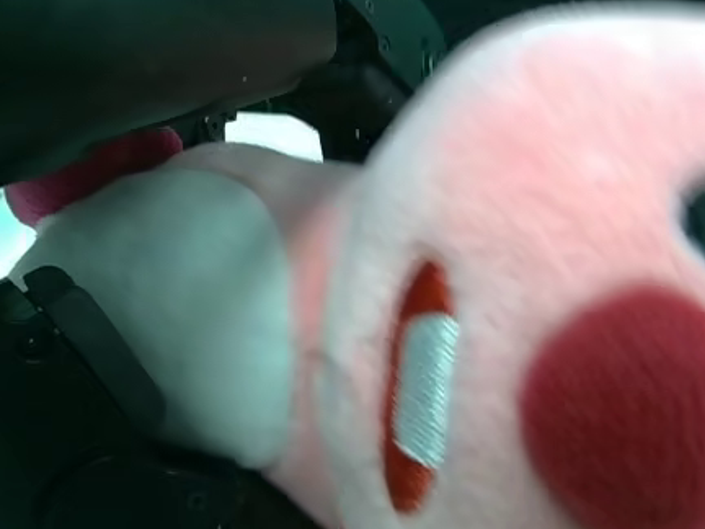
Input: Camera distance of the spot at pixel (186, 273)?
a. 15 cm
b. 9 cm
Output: b. 9 cm
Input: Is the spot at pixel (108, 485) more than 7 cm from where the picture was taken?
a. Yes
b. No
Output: a. Yes
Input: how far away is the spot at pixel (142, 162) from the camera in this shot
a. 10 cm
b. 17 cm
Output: a. 10 cm
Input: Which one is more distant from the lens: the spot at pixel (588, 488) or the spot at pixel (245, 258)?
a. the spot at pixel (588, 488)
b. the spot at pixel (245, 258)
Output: b. the spot at pixel (245, 258)
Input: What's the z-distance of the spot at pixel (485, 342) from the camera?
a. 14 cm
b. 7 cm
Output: b. 7 cm
